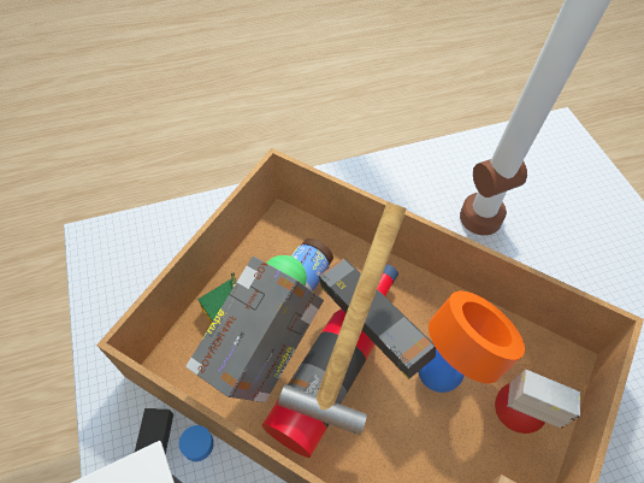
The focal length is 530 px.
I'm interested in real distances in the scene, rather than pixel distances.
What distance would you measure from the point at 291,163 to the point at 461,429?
475 millimetres

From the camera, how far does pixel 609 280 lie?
2.869 feet

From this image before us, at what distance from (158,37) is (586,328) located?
86.58 inches

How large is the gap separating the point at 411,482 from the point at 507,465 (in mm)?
134

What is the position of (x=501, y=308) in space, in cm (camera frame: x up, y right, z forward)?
(-10.8, 28.6, 84.1)

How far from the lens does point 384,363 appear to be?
2.593 feet

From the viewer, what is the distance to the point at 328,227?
3.046ft

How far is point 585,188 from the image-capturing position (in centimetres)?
98.3

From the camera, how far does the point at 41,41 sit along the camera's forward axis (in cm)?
234.7

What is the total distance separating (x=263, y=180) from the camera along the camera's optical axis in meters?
0.88

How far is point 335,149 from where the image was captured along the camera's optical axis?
2002 millimetres

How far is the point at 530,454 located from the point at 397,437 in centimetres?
18.1

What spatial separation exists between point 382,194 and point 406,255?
147 millimetres

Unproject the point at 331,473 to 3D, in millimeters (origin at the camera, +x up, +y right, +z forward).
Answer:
(-310, 13, 704)

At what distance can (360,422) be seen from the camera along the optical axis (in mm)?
653

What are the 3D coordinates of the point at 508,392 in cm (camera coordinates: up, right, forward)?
(-20.3, 25.1, 70.8)

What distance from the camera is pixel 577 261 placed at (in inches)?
35.19

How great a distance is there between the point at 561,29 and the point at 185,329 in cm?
64.8
